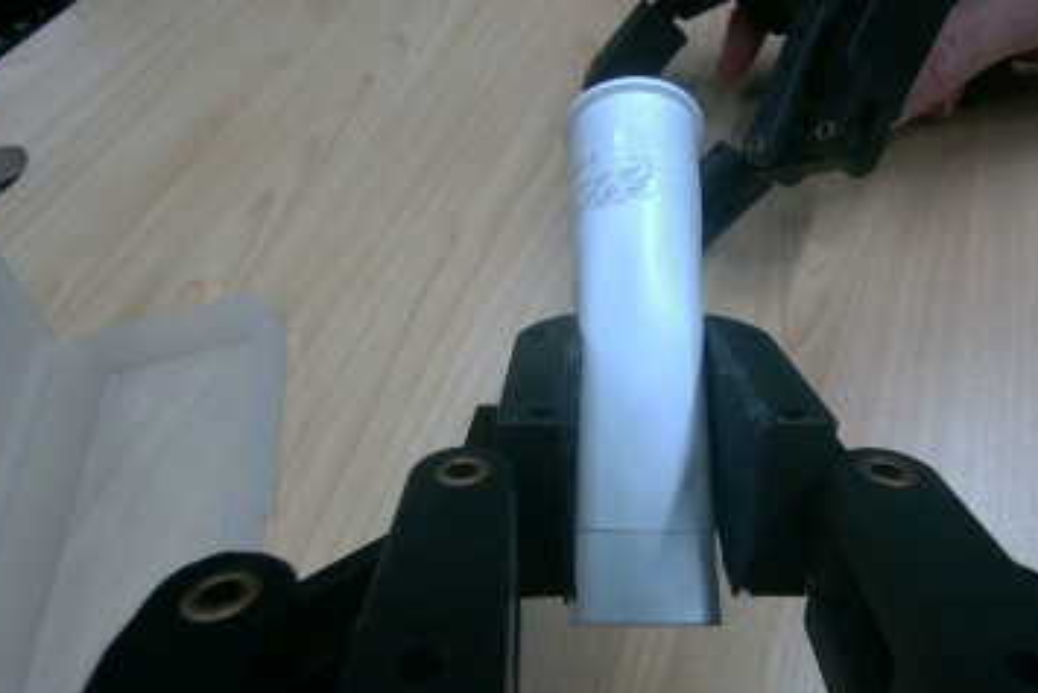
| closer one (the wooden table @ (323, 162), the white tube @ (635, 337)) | the white tube |
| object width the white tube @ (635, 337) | 2 centimeters |
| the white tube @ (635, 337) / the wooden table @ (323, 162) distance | 23 centimeters |
